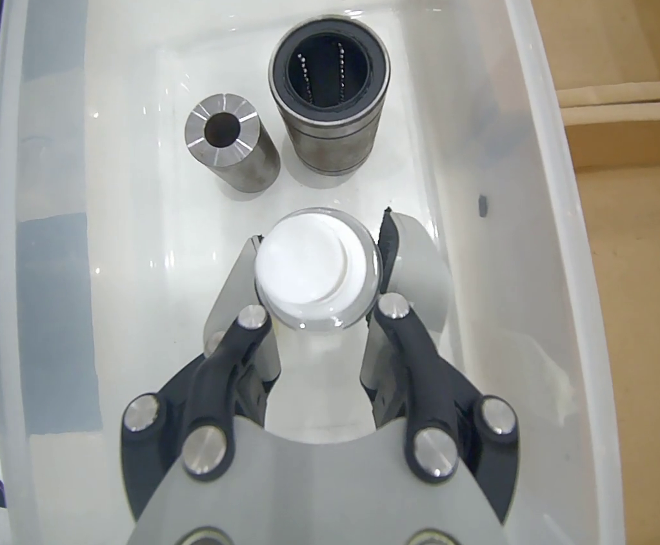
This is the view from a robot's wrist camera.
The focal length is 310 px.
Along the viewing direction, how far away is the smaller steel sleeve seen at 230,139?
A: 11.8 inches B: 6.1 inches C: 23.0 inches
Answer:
B
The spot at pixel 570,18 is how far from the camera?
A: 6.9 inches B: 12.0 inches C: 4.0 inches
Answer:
A
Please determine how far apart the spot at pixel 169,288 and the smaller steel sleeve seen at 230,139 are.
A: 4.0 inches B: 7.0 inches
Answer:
A
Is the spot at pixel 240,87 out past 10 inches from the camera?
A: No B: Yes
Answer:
A
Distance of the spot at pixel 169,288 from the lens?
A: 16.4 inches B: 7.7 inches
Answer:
B
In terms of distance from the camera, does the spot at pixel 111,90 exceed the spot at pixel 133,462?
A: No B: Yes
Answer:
B
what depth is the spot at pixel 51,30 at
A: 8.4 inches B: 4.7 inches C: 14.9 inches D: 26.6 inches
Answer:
B
